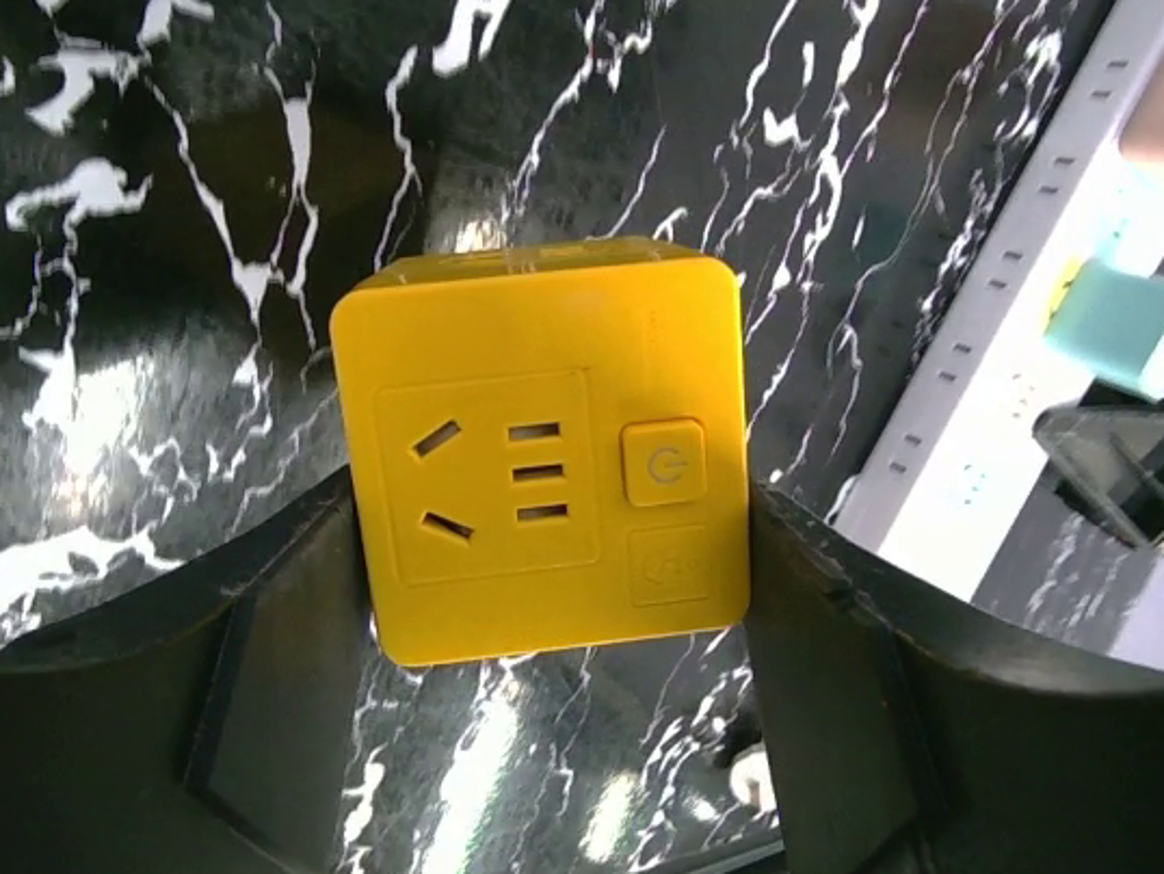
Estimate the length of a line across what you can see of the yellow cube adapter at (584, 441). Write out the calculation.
Actual span ≈ 5.8 cm
Edge pixels: (352, 469), (743, 422)
Span in the image = √((743 − 352)² + (469 − 422)²) = 394 px
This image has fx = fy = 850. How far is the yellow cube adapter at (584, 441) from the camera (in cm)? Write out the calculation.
Distance = focal length × actual span ÷ span in the image = 850 × 5.8 ÷ 394 = 12.5 cm
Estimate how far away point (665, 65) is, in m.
0.220
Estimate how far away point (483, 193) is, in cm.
20.2
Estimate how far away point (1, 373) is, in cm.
15.5
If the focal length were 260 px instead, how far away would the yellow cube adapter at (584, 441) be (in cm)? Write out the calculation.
Distance = focal length × actual span ÷ span in the image = 260 × 5.8 ÷ 394 = 3.8 cm
